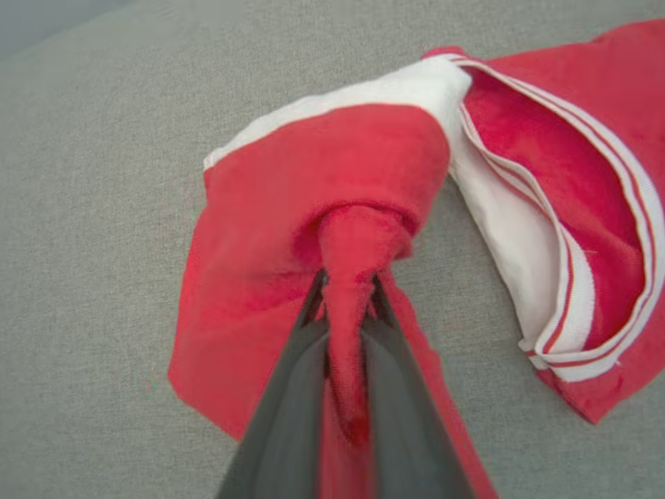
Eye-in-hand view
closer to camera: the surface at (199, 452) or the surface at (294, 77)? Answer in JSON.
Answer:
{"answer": "surface at (199, 452)"}
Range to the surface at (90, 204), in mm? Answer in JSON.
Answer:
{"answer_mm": 254}
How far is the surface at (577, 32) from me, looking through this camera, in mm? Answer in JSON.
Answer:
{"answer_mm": 206}
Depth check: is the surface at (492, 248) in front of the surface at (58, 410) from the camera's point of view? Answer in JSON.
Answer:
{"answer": true}
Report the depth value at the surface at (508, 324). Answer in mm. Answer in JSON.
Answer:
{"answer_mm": 180}
